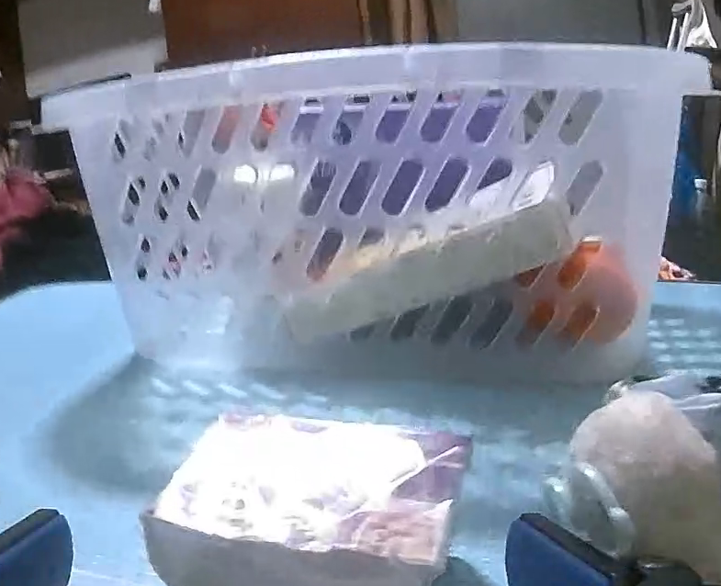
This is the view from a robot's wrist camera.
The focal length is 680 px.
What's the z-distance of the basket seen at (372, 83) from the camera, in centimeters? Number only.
22.6
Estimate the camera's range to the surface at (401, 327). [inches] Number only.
10.6
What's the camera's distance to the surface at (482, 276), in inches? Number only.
10.0
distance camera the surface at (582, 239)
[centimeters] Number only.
24.2
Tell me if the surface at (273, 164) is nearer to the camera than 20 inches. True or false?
True
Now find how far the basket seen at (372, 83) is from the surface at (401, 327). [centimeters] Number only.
9.6
